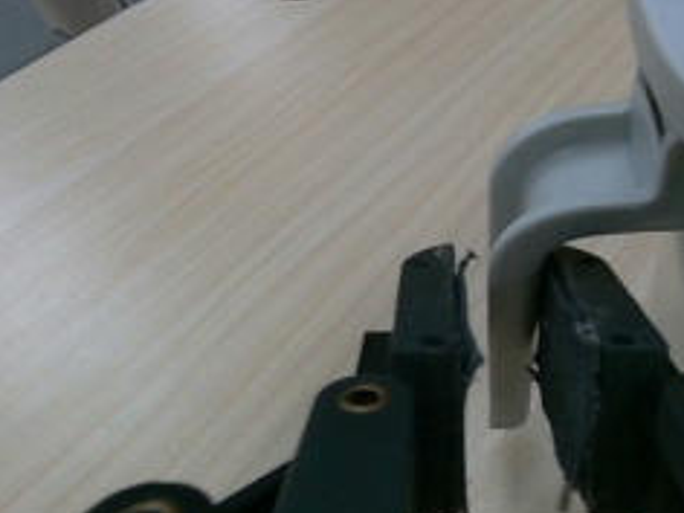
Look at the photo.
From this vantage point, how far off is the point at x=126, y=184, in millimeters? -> 272 mm
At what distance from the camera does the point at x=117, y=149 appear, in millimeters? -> 291 mm
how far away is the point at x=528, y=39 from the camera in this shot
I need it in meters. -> 0.271 m
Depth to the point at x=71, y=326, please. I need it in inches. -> 8.9 in
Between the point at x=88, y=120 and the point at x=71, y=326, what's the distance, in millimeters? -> 125 mm
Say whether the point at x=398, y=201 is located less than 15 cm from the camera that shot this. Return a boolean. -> False
